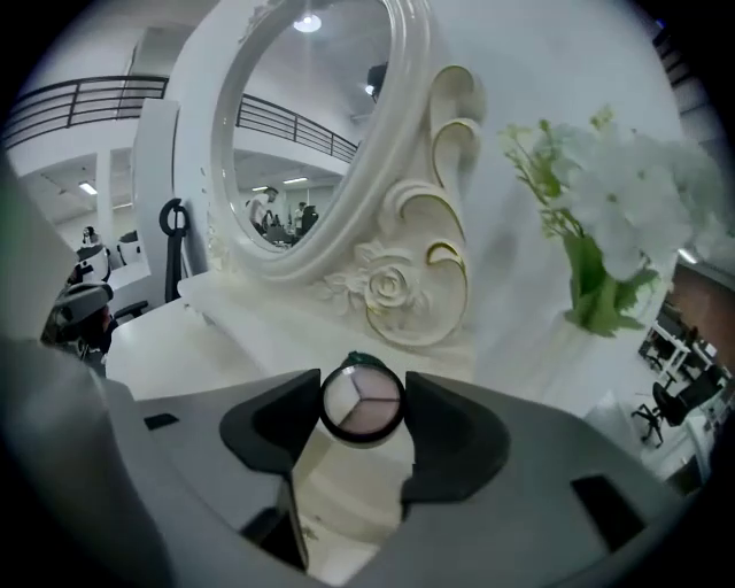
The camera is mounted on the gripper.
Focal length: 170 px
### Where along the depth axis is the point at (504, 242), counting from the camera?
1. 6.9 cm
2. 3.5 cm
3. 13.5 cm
3

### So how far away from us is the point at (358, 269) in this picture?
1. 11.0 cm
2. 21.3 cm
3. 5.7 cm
2

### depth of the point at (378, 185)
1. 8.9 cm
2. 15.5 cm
2

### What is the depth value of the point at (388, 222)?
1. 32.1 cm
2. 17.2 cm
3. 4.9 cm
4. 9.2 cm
2

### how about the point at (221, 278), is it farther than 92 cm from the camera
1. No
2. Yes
1

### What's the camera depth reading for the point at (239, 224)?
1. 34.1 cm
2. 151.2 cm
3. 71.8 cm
1

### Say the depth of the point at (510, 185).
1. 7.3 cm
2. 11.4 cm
2

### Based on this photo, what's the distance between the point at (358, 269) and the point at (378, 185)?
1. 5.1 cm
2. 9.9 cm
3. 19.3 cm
2

